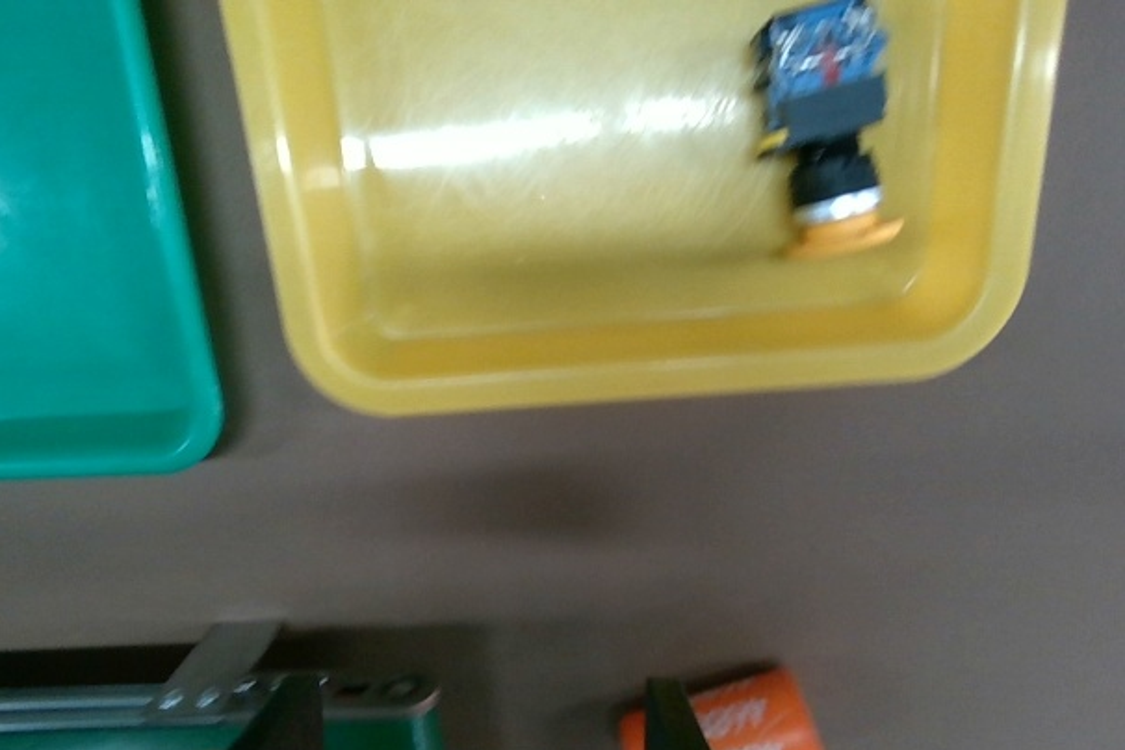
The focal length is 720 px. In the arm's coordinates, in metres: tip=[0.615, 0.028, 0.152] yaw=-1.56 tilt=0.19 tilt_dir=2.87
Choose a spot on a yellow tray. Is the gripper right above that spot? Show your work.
Yellow tray: pixel (524, 208)
Going straight down, the gripper lands at: (525, 483)
Error right in the image ≈ 0.002 m
Error up in the image ≈ 0.113 m
Image right, in the arm's axes = (cos(yaw), sin(yaw)) = (cos(-1.56), sin(-1.56)) = (0.011, -1.000)
Image up, in the arm's axes = (-sin(yaw), cos(yaw)) = (1.000, 0.011)
Move = error right × image right + error up × image up = 0.002 × (0.011, -1.000) + 0.113 × (1.000, 0.011) = (0.113, -0.001) m
Goal = tip + move = (0.615, 0.028) + (0.113, -0.001) = (0.728, 0.027) m
Length of the move = √(0.113² + (-0.001)²) = 0.113 m
Lined up (within 0.02 m)? 0.113 ≥ 0.02, so no
